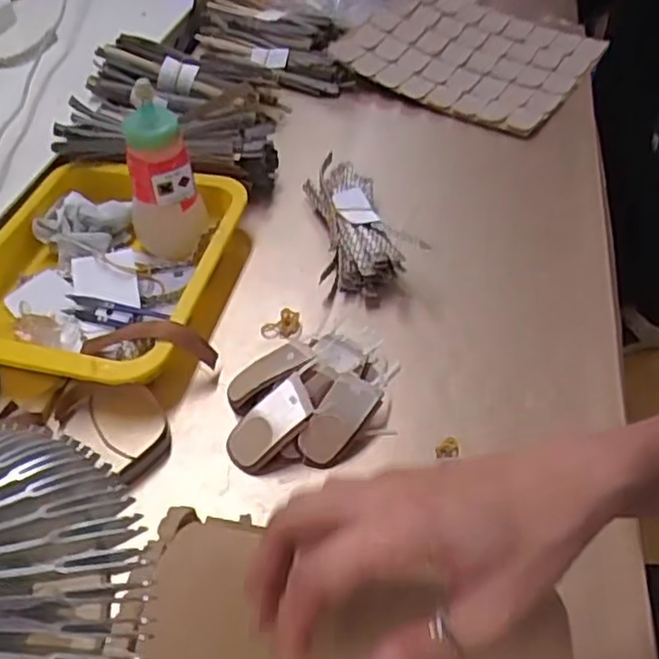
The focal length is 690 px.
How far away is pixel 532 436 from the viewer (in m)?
0.506

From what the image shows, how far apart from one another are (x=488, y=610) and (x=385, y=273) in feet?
1.257

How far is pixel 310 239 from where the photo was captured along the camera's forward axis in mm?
660

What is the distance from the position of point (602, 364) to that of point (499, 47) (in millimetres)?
532

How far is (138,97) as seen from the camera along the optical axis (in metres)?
0.556

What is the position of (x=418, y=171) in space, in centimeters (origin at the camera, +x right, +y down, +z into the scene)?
(9.6, -17.3, 75.3)

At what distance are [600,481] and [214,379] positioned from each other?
33.6 cm

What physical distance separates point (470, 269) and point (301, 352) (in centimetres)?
23.1

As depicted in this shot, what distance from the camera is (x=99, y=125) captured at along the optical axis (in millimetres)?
685

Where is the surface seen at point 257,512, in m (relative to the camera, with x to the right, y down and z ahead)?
(-0.048, 0.122, 0.461)

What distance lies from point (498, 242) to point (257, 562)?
1.634ft

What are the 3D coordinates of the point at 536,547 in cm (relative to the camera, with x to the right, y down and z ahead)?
(7.7, 8.1, 25.7)

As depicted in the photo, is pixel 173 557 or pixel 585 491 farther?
pixel 173 557

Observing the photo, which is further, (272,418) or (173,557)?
(272,418)

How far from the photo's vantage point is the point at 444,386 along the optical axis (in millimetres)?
536

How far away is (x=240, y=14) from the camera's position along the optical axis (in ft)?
3.226

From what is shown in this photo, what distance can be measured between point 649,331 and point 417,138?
87.3cm

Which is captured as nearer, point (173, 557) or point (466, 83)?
point (173, 557)

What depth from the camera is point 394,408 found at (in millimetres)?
519

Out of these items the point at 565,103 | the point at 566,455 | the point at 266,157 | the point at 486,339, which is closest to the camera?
the point at 566,455

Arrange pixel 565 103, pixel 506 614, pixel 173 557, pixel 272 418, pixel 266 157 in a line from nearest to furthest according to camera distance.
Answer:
pixel 506 614, pixel 173 557, pixel 272 418, pixel 266 157, pixel 565 103

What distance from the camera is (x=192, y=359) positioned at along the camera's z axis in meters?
0.532

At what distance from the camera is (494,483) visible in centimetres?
26.5
